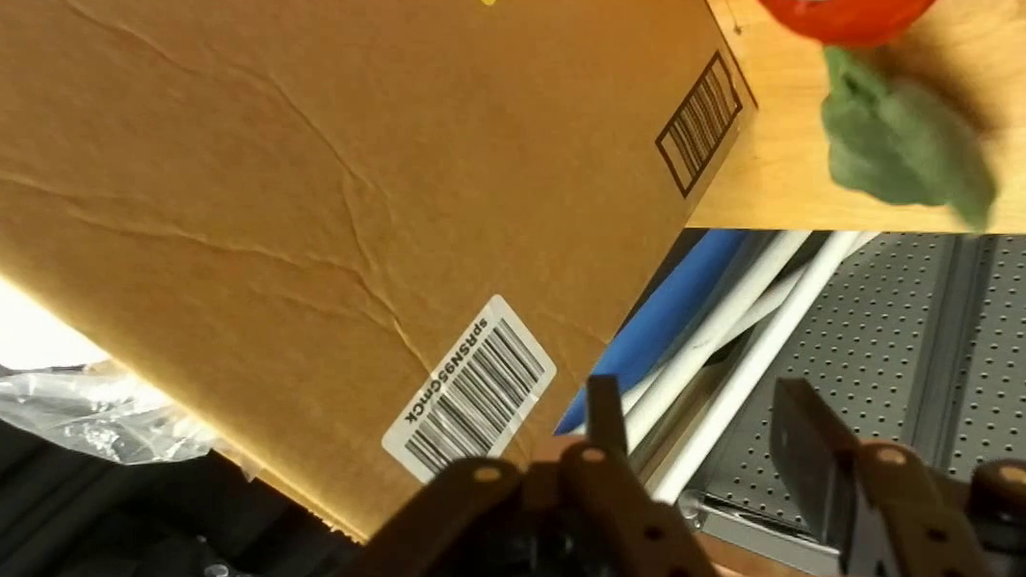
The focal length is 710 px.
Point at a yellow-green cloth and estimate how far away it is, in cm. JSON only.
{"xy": [902, 141], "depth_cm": 34.3}
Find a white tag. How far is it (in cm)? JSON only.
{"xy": [461, 418], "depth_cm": 27.9}
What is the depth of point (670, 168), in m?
0.359
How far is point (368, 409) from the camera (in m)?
0.249
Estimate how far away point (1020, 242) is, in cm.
105.1
